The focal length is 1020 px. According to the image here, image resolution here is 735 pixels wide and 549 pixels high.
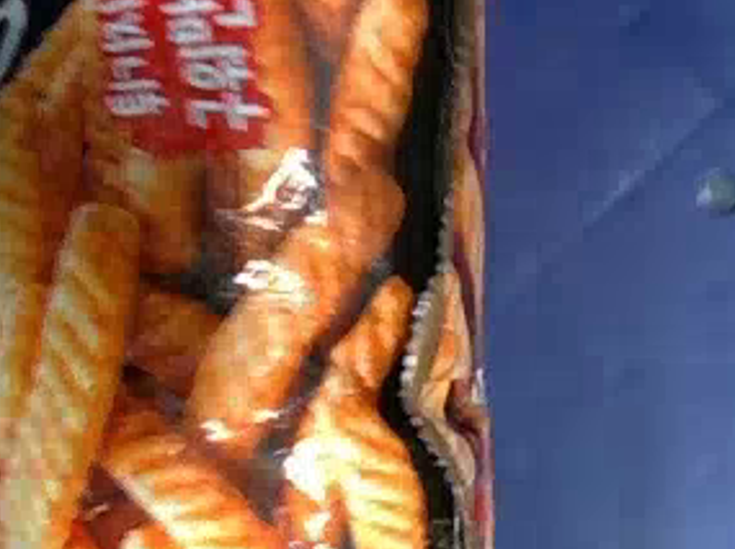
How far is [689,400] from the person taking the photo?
7.48 inches

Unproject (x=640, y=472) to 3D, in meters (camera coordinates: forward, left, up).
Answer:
(0.189, -0.051, -0.037)

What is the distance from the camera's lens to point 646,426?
0.624 feet

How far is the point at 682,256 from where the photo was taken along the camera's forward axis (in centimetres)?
19.3

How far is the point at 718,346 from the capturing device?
0.19 metres

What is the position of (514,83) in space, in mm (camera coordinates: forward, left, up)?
(199, -28, 37)

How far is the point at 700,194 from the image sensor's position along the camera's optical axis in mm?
194

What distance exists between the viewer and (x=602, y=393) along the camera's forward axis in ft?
0.63

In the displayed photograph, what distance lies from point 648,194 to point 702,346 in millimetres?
30

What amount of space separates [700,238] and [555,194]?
2.8 cm

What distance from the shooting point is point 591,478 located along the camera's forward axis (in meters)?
0.19

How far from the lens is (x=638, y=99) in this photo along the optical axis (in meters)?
0.20
